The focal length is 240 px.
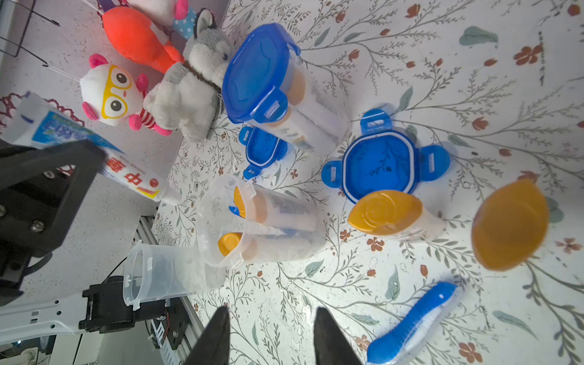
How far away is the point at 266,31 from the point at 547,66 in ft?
0.773

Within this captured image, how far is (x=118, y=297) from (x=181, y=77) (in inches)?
16.13

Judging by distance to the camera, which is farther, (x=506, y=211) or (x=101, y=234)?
(x=101, y=234)

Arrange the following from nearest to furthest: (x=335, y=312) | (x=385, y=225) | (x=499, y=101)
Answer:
(x=385, y=225), (x=499, y=101), (x=335, y=312)

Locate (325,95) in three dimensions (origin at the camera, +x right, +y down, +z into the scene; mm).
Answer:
(35, -88, 262)

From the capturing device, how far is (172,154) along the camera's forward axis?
711 mm

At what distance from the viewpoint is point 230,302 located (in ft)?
1.259

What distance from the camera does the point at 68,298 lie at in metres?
0.359

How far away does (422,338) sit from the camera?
21.3 centimetres

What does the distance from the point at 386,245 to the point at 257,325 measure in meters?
0.217

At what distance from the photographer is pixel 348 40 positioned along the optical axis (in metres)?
0.345

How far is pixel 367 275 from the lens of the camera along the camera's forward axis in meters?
0.262

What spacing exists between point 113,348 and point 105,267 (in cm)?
22.9

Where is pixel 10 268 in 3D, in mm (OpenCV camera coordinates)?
(-168, 48, 124)

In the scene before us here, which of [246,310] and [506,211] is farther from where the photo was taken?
[246,310]

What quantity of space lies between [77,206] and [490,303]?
0.316 m

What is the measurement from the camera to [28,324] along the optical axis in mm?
322

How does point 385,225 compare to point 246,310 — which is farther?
point 246,310

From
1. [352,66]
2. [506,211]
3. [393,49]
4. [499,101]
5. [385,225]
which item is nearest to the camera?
[506,211]

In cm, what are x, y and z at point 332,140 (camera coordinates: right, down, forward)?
(4.9, -4.8, 30.2)

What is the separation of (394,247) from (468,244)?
60 millimetres

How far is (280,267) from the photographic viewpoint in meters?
0.336

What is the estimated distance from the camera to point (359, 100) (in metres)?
0.314
